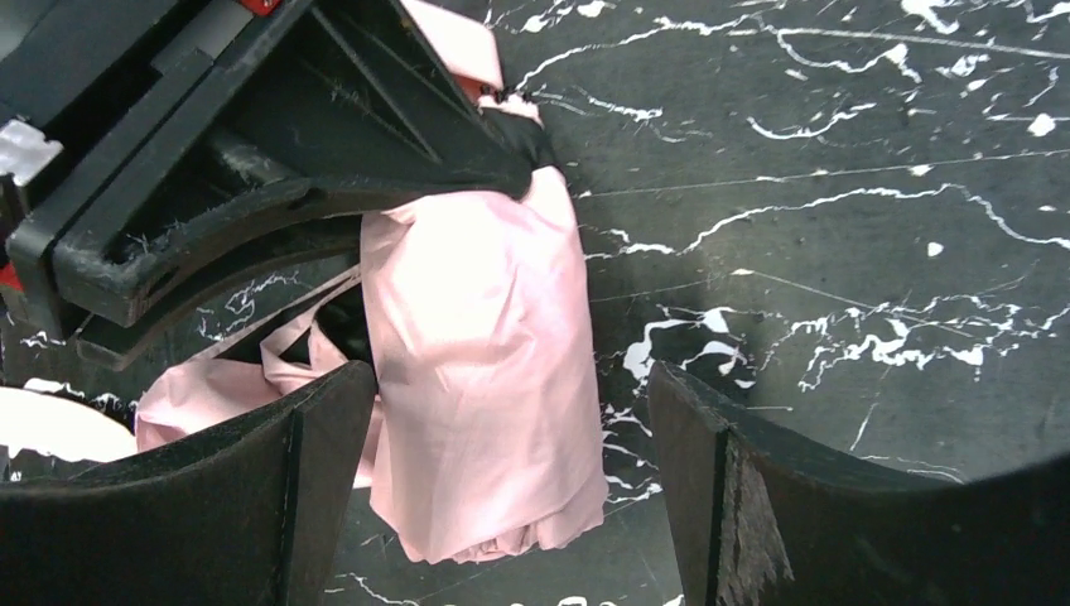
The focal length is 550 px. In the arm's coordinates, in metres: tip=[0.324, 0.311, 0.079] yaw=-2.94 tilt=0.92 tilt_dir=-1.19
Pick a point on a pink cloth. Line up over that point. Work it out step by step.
Pink cloth: pixel (481, 461)
Going straight down, the gripper lands at: (507, 373)
Error right in the picture ≈ -0.006 m
Error up in the picture ≈ -0.023 m
Picture right, in the arm's axes = (cos(yaw), sin(yaw)) = (cos(-2.94), sin(-2.94)) = (-0.980, -0.200)
Picture up, in the arm's axes = (-sin(yaw), cos(yaw)) = (0.200, -0.980)
Move = error right * picture right + error up * picture up = -0.006 * (-0.980, -0.200) + (-0.023) * (0.200, -0.980) = (0.001, 0.024) m
New position = tip + move = (0.324, 0.311) + (0.001, 0.024) = (0.325, 0.335) m
Distance to move = sqrt(0.001^2 + 0.024^2) = 0.024 m
Already lined up (within 0.02 m)? 0.024 >= 0.02, so no
